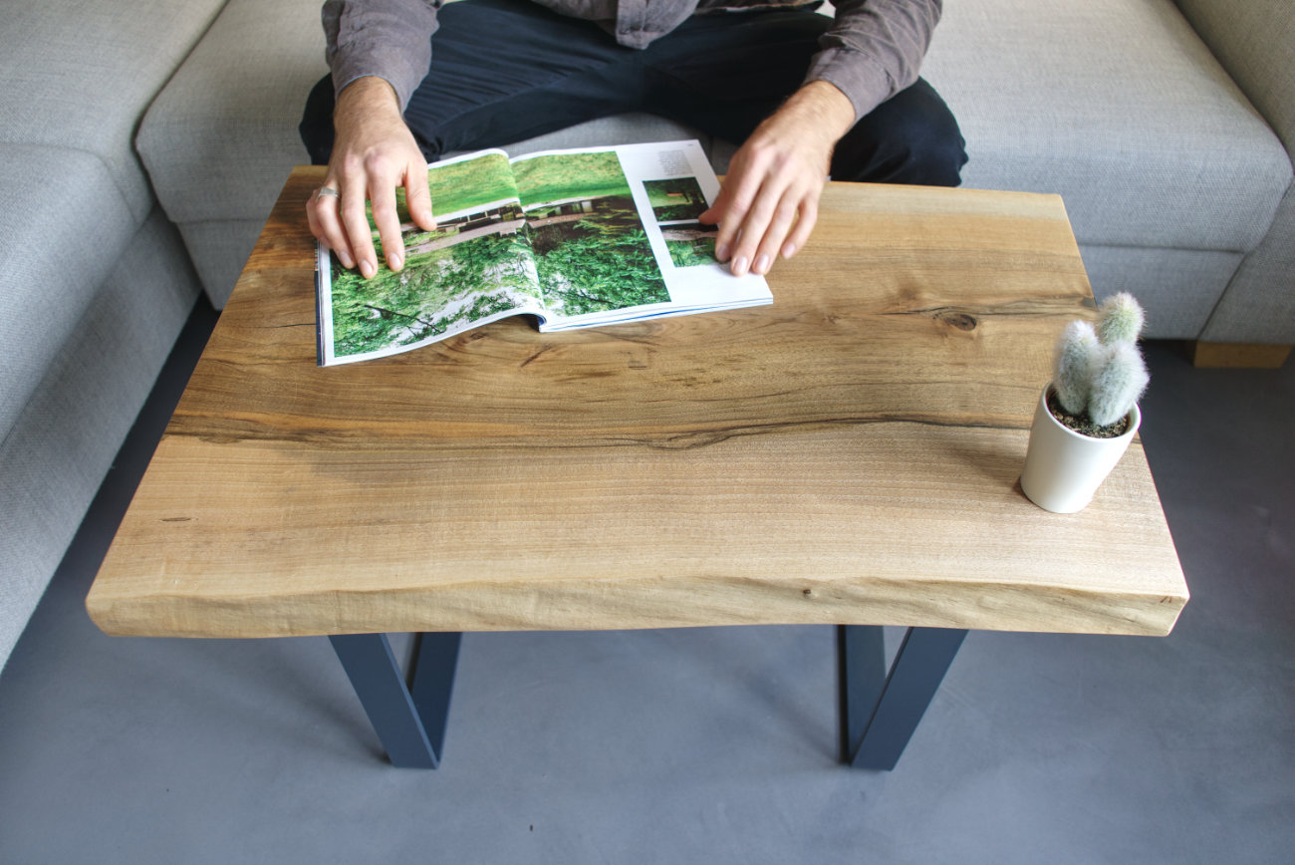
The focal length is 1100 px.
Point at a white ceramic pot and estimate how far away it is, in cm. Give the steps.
Location: (1069, 461)
Edges: (1022, 489), (1141, 412)
Span in pixels = √((1141 - 1022)² + (489 - 412)²) = 142 px
Actual span ≈ 10.0 cm
Depth = focal length × actual span / span in pixels = 1100 × 10.0 / 142 = 77.5 cm
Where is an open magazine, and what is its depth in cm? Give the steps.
Location: (538, 250)
Edges: (320, 297), (712, 199)
Span in pixels = √((712 - 320)² + (297 - 199)²) = 404 px
Actual span ≈ 36.4 cm
Depth = focal length × actual span / span in pixels = 1100 × 36.4 / 404 = 99.1 cm
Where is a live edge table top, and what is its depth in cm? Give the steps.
Location: (654, 456)
Edges: (133, 502), (1152, 418)
Span in pixels = √((1152 - 133)² + (502 - 418)²) = 1022 px
Actual span ≈ 77.2 cm
Depth = focal length × actual span / span in pixels = 1100 × 77.2 / 1022 = 83.1 cm
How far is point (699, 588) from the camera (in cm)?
77.7
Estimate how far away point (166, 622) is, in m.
0.77
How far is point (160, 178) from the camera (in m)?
1.40
